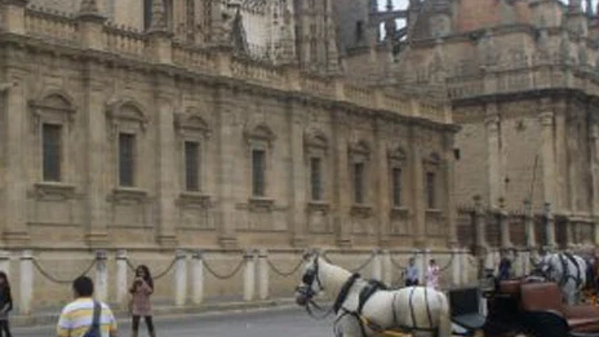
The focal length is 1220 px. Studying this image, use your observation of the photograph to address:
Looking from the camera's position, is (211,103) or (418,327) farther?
(211,103)

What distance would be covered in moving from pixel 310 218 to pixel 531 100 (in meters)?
27.3

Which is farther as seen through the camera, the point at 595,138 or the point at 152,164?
the point at 595,138

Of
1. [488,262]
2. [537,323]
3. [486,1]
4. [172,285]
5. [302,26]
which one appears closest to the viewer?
[537,323]

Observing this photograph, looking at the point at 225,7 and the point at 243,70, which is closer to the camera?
the point at 243,70

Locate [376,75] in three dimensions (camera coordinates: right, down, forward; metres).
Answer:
(4.05, -4.93, 65.02)

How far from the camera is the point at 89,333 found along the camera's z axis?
9.50 metres

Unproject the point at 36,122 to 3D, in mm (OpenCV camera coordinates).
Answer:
(-6557, -1158, 30090)

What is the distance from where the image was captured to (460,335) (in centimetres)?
1325

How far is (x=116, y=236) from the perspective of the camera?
32.0m

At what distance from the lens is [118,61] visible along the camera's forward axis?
32.1m

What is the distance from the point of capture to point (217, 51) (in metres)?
36.3

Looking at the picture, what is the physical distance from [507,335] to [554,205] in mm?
51255

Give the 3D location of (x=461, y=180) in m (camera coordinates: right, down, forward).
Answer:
(8.68, 0.62, 66.49)

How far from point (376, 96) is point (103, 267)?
18114 mm

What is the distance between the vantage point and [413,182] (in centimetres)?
4616

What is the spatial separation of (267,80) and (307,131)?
2.61 m

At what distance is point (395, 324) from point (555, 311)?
1.79 m

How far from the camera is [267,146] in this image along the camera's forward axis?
3815 cm

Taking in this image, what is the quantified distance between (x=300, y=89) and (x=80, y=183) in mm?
10440

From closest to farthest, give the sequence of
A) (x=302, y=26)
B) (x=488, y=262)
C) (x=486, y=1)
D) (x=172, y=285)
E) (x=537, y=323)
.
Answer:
(x=537, y=323) → (x=172, y=285) → (x=488, y=262) → (x=302, y=26) → (x=486, y=1)

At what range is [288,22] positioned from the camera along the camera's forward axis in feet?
199

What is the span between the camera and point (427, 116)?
1863 inches
